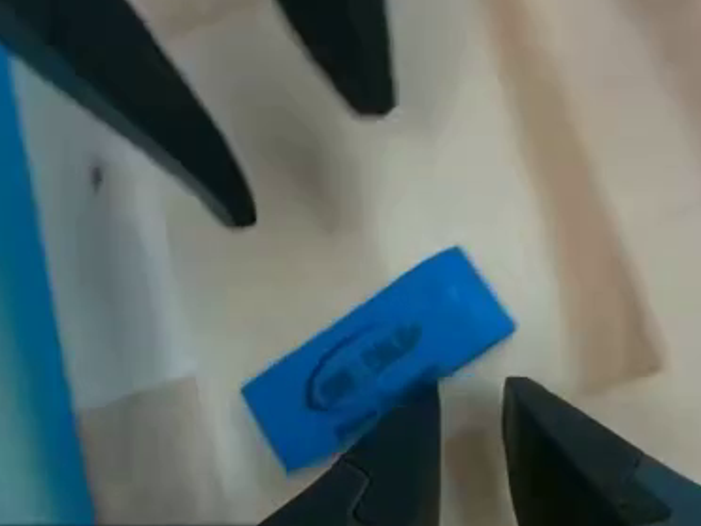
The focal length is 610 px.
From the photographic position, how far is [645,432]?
0.101 metres

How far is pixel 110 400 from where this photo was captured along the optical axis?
0.132 meters

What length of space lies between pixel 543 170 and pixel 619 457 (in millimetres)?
62

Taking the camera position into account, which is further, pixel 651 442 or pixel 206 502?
pixel 206 502

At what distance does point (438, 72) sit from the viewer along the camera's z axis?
0.414 feet

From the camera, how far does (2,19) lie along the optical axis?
0.077m

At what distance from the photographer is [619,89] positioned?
11.5cm

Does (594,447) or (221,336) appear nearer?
(594,447)

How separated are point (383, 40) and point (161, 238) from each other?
65mm

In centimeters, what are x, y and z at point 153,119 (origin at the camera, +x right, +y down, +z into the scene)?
(-2.6, -1.9, 8.5)

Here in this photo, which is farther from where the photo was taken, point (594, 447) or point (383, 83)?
point (383, 83)

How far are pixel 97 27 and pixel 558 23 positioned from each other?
0.283ft

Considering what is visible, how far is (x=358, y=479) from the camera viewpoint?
2.64 inches

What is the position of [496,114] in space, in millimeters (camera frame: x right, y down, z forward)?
(29, -30, 121)

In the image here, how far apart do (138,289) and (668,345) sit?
0.351ft

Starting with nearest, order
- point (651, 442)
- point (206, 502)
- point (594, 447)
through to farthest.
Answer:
point (594, 447) → point (651, 442) → point (206, 502)

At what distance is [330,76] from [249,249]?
3.9cm

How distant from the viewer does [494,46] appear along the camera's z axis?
12.4 centimetres

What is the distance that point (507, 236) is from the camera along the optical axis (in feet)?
0.379

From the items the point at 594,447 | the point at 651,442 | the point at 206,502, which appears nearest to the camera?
the point at 594,447

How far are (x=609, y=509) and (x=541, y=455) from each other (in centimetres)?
2.0

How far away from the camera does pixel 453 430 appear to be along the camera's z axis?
0.363 feet

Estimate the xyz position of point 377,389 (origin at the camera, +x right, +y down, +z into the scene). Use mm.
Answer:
(5, 23, 111)
